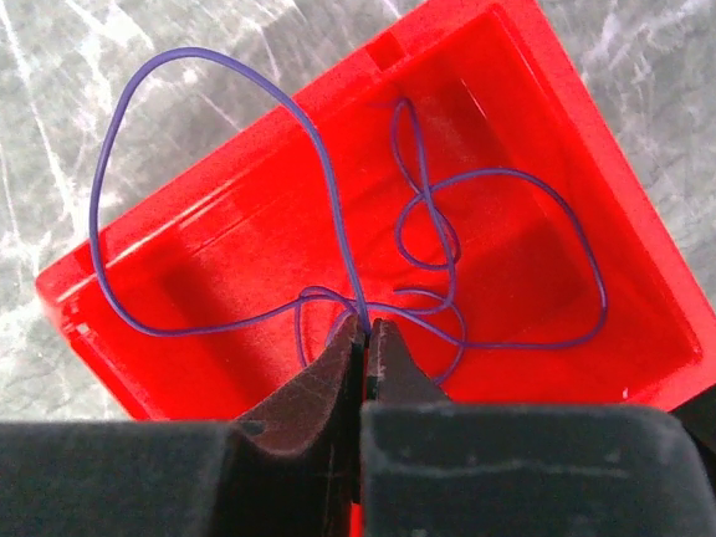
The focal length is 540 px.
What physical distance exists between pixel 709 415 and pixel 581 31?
5.59 inches

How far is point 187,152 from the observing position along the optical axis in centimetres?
21.2

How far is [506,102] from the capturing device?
171 mm

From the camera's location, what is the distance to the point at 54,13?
0.676 ft

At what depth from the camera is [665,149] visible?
0.643ft

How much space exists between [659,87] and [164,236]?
0.18 m

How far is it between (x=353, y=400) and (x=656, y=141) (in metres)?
0.17

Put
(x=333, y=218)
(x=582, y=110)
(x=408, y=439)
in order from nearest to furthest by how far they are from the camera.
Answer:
(x=408, y=439) → (x=582, y=110) → (x=333, y=218)

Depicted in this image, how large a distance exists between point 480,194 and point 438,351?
0.212ft

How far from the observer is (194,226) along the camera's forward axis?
21.2 cm

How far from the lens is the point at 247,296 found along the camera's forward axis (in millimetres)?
220

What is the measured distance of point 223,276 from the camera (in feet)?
0.72

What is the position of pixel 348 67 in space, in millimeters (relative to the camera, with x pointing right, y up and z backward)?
(-2, 47, -126)

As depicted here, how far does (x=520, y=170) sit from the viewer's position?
19.8cm

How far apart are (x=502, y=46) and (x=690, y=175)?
4.57 inches

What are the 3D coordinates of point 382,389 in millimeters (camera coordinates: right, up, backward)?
(4, -21, -93)

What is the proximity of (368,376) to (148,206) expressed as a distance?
0.243 feet

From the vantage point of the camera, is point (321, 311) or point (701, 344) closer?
point (701, 344)

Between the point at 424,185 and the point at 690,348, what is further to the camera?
the point at 424,185

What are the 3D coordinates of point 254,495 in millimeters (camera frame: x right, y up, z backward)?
(-8, -18, -42)

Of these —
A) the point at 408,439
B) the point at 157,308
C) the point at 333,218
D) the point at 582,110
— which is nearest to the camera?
the point at 408,439

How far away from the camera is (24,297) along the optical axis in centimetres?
22.9

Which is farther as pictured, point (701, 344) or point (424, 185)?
point (424, 185)
